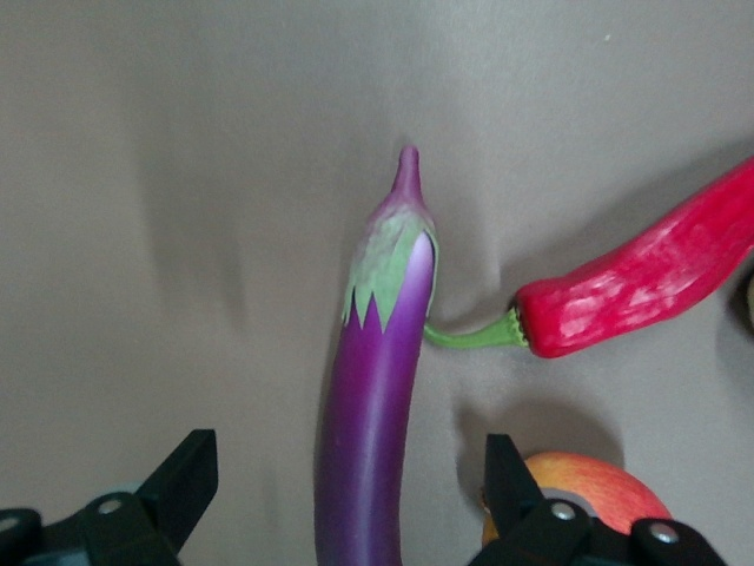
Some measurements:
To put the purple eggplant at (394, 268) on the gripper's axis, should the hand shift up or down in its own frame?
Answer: Move the gripper up.
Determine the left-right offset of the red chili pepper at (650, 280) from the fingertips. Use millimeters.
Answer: Approximately 118 mm right.
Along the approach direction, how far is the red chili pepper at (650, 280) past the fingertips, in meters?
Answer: About 0.022 m along the axis.
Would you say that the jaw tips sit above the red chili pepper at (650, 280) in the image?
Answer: No.
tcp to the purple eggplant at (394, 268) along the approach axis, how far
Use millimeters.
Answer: Something like 18 mm.
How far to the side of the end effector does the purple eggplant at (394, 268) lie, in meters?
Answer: About 0.015 m right.
